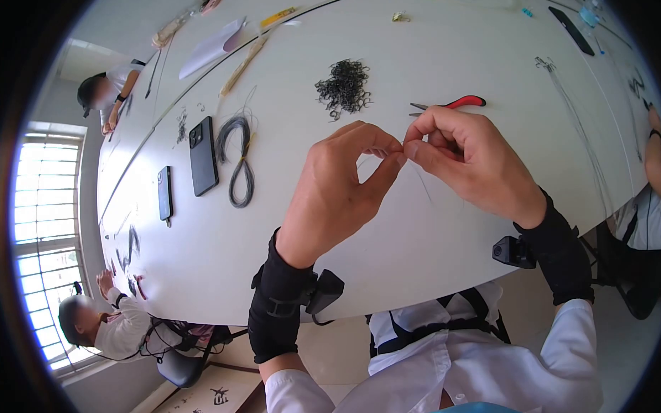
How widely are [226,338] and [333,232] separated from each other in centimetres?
102.8

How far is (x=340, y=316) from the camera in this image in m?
0.313

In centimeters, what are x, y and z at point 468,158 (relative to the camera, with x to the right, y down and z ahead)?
(11.0, -4.0, 14.7)

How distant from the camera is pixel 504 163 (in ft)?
0.403

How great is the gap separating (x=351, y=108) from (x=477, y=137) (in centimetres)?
21.4

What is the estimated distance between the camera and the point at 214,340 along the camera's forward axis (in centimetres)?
77.7

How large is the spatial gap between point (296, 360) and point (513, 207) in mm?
338

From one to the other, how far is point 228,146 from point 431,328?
53.5cm

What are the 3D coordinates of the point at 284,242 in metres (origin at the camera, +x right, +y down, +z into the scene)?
(-0.040, 0.031, 0.185)

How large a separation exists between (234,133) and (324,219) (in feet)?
1.015

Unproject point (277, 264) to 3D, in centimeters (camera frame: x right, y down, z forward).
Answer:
(-4.8, 5.1, 18.7)

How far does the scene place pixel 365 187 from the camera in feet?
0.579

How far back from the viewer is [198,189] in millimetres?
393

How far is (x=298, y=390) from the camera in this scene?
19.2 cm

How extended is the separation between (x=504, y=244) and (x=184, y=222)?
0.610 meters

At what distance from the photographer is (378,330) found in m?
0.439

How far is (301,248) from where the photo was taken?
0.175 metres

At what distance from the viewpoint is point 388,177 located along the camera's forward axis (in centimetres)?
18.2
